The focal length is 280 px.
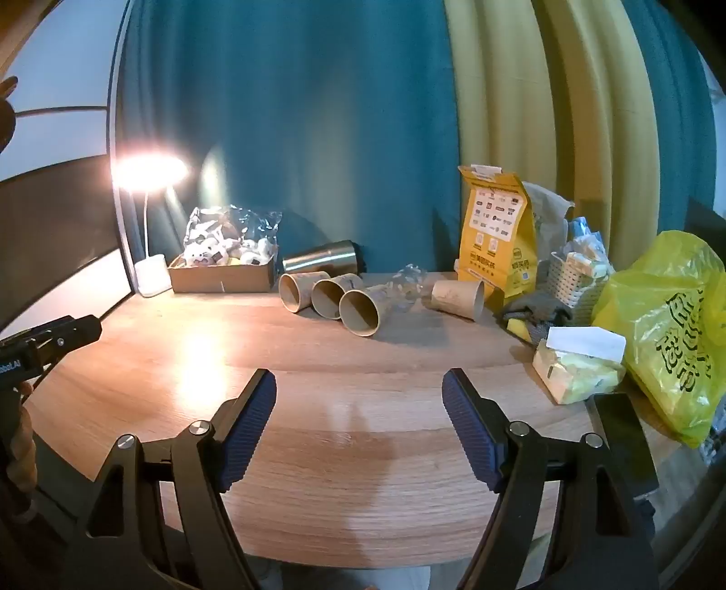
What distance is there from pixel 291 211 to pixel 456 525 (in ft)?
2.13

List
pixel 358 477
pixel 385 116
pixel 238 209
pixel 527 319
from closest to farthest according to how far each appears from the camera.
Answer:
pixel 358 477 < pixel 527 319 < pixel 385 116 < pixel 238 209

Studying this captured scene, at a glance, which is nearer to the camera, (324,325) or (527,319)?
(527,319)

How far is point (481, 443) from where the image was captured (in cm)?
7.3

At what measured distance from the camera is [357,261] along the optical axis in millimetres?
596

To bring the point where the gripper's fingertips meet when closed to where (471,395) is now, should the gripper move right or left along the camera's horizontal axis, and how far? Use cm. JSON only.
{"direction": "right", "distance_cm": 4.0}

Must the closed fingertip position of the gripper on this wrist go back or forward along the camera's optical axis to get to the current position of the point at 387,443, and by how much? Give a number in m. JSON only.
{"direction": "forward", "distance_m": 0.134}

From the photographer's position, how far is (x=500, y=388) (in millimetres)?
322

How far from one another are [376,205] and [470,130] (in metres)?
0.29

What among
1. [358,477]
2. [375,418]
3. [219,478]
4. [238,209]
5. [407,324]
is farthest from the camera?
[238,209]

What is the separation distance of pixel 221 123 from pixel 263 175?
17.2 cm

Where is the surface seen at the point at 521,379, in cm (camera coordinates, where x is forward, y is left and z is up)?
(32.9, -22.2, -11.1)

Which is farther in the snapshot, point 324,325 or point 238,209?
point 238,209

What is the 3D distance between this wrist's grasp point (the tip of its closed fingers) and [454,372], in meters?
0.04

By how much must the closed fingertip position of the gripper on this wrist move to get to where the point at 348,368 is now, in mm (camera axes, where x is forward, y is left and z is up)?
(245, 17, -58)

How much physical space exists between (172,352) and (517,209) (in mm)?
619

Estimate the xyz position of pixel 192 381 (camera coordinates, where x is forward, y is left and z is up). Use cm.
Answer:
(33.0, 23.6, -11.6)

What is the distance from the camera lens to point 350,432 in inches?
10.91

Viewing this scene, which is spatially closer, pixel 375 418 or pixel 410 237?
pixel 375 418

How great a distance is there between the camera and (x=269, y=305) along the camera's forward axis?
53.2 centimetres

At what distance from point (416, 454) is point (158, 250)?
755 mm

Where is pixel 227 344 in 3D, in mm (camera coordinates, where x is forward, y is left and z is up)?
(412, 213, -74)

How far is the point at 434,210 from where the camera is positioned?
62.2 centimetres

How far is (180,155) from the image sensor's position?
0.51 meters

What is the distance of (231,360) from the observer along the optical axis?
378 millimetres

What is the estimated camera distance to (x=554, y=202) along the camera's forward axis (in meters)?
0.42

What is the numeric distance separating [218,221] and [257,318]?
10.85 inches
